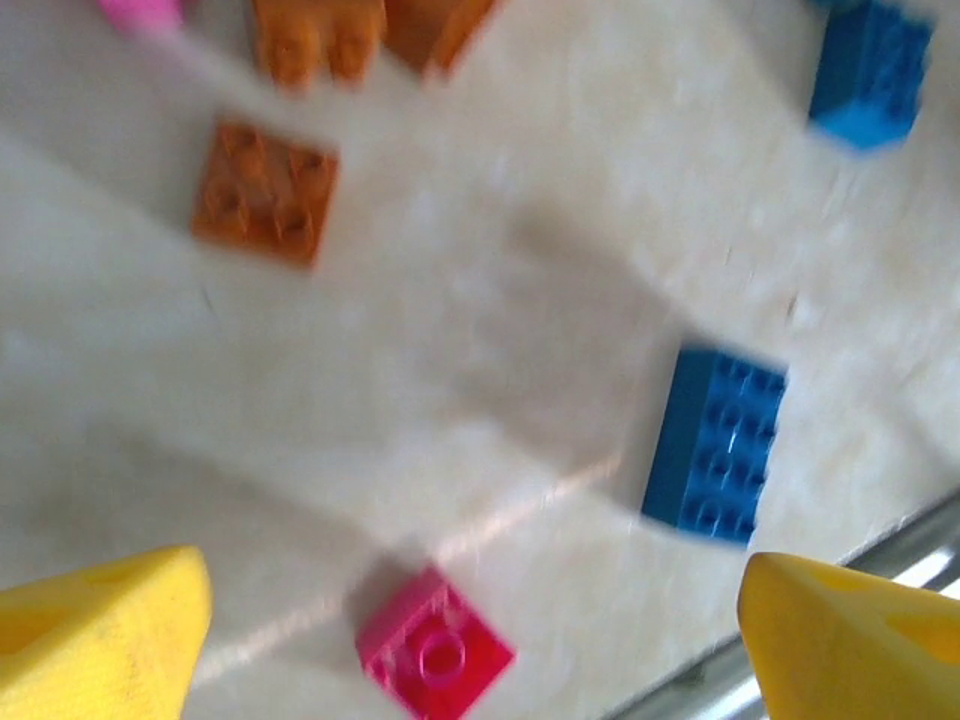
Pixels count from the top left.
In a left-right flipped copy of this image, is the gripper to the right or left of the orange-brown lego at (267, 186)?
left

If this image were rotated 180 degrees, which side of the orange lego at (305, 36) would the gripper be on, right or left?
left

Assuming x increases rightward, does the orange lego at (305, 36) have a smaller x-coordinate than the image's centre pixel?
yes

